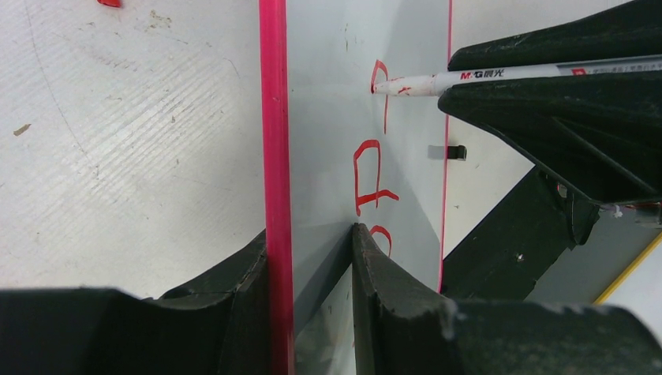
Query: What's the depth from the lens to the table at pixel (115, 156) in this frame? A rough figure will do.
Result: 0.26 meters
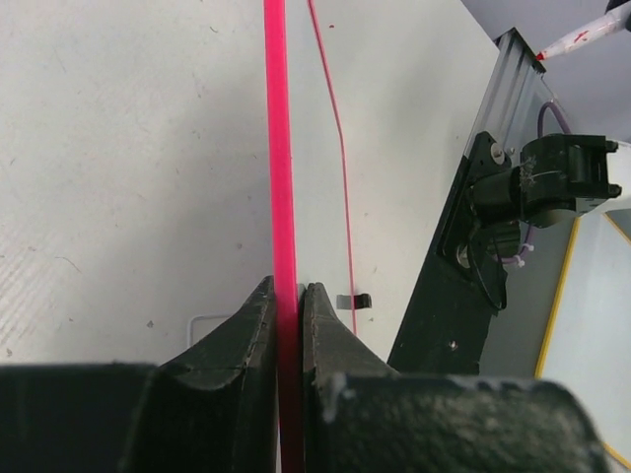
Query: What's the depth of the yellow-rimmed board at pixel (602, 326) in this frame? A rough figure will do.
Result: 0.65 meters
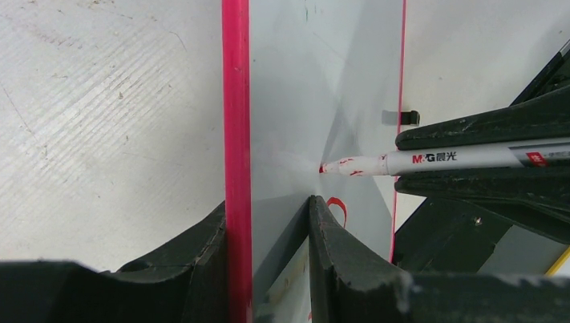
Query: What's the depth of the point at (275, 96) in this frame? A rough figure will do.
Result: 0.12 meters
